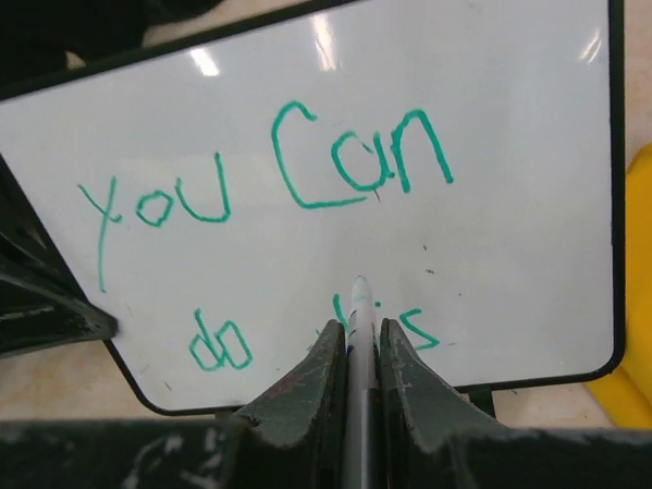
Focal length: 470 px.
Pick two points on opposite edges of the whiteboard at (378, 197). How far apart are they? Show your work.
True size: about 29.8 cm
Opposite edges: (43, 225), (619, 177)
Apparent size = sqrt((619 - 43)^2 + (225 - 177)^2) = 578 px
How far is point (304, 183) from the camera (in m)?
0.227
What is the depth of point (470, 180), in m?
0.214
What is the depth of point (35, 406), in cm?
36.5
